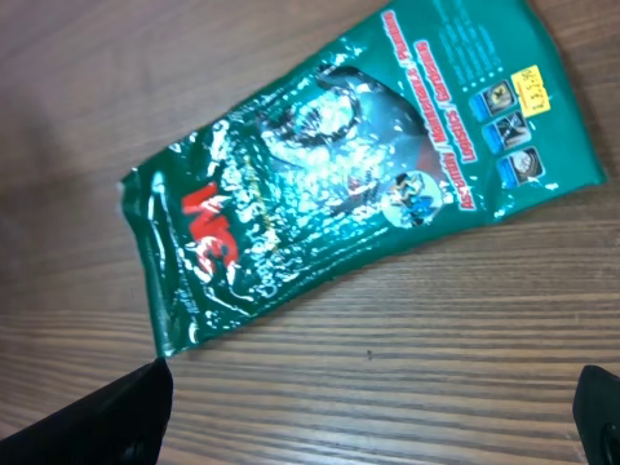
Prompt: Which way should I jog the tool to line it up with the green pouch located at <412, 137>, left or right?
A. right B. left
Response: A

Prompt: Left or right of the gripper: the yellow label?
A. left B. right
Response: B

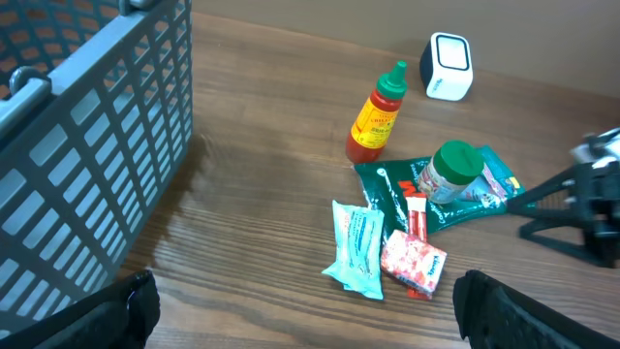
Prompt: Which way should I jog the tool to line it up with the small red-silver packet located at <412, 260>, left or right?
A. left B. right
Response: B

Prompt: Left or right of the gripper: the green pouch?
A. right B. left
Response: A

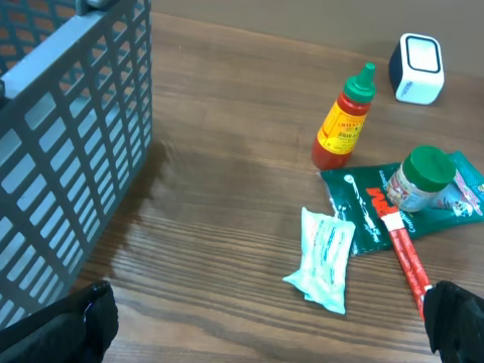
Prompt: Which way should I jog the tool to line it up with the green pouch, left or right?
A. right B. left
Response: A

Prompt: Left or right of the gripper: the basket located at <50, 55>?
A. left B. right
Response: A

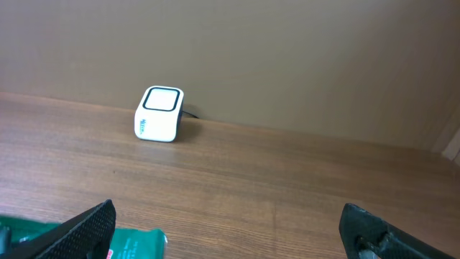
Prompt: Which way should I jog the tool to line it up with the green pouch, left or right?
A. right B. left
Response: B

